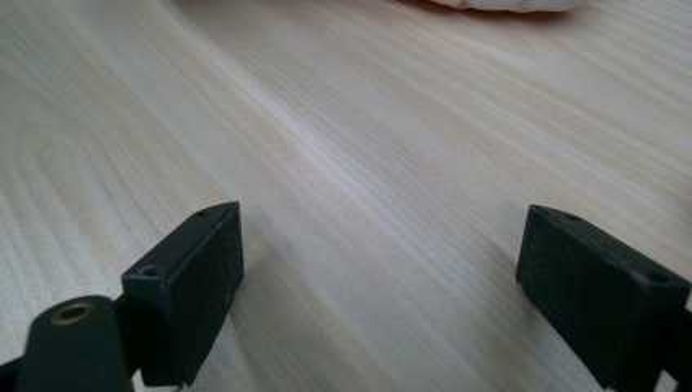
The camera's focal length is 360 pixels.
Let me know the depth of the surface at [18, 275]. It's roughly 10.4 cm from the lens.
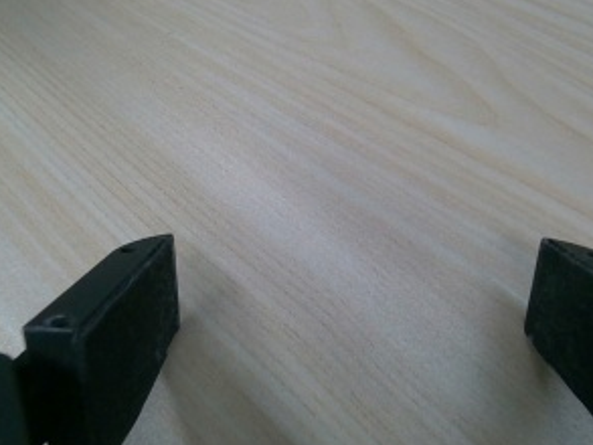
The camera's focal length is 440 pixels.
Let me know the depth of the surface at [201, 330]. It's roughly 10.3 cm from the lens.
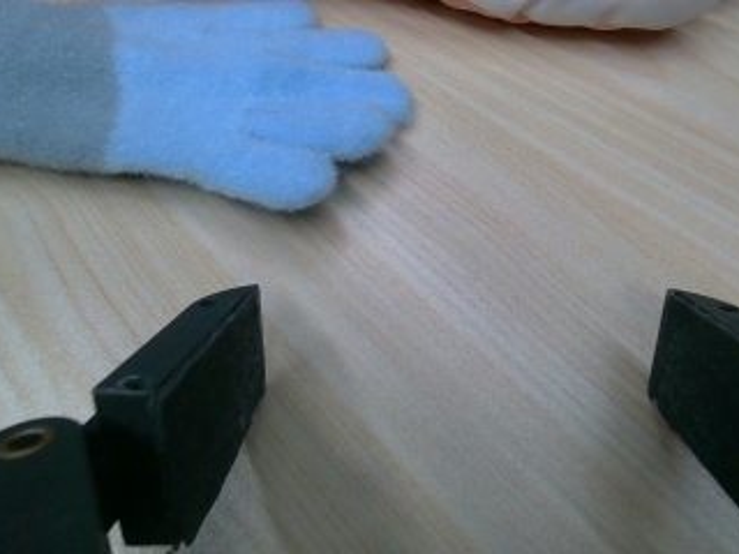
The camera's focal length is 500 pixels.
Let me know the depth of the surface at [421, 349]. It's roughly 10.8 cm from the lens.
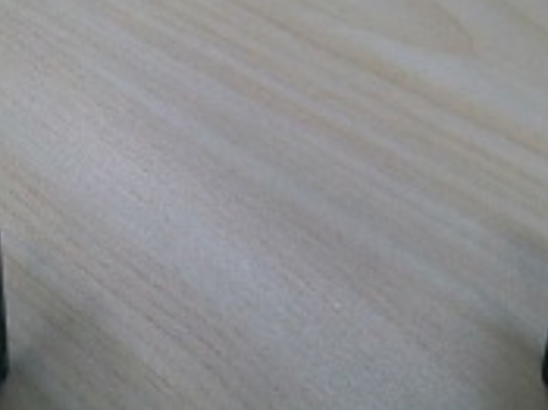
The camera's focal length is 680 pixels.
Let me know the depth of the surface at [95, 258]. It's roughly 11.0 cm from the lens.
